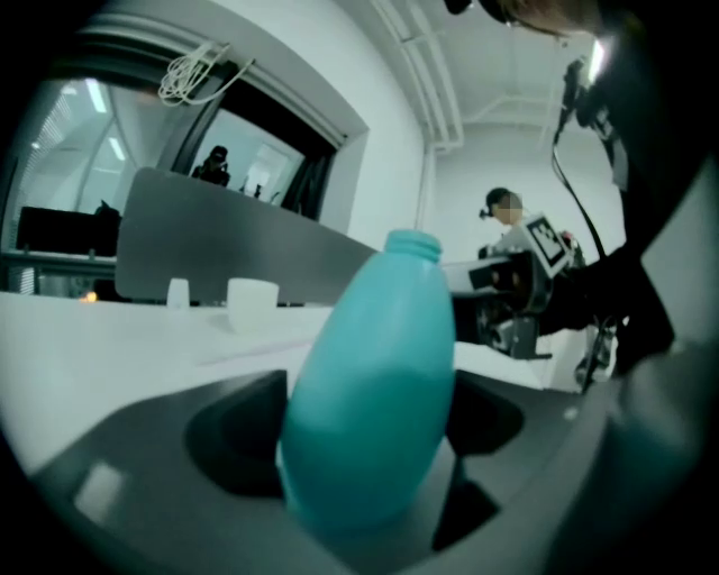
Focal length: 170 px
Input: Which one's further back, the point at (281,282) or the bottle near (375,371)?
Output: The point at (281,282).
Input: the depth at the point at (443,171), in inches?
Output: ~72.9 in.
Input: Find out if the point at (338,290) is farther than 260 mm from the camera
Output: Yes.
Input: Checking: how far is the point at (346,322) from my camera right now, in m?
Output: ~0.062 m.
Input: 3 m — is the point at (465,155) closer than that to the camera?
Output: Yes.
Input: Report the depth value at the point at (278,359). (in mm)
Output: ~197 mm.
